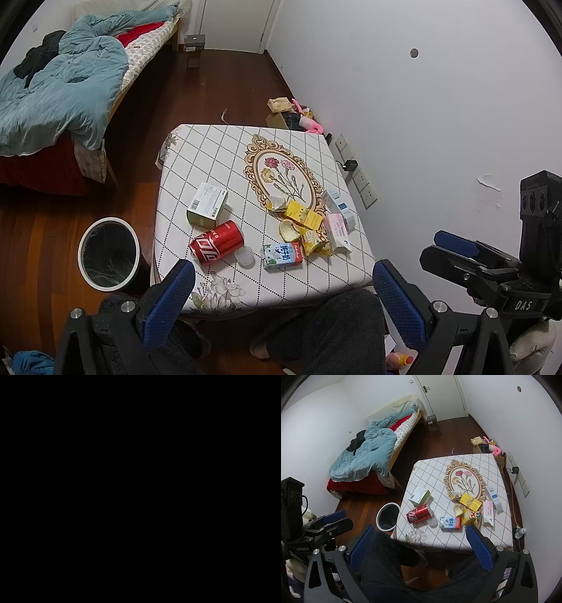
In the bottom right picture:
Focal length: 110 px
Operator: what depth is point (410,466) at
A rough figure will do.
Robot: approx. 61 inches
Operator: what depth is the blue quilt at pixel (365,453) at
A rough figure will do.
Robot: approx. 42 inches
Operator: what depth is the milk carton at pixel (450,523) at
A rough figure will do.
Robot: approx. 17 inches
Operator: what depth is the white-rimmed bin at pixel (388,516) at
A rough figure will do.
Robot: approx. 38 inches
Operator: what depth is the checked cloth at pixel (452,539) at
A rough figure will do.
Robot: approx. 16 inches
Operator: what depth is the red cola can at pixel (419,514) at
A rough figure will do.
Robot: approx. 19 inches
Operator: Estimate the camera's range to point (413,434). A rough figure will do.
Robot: approx. 87 inches
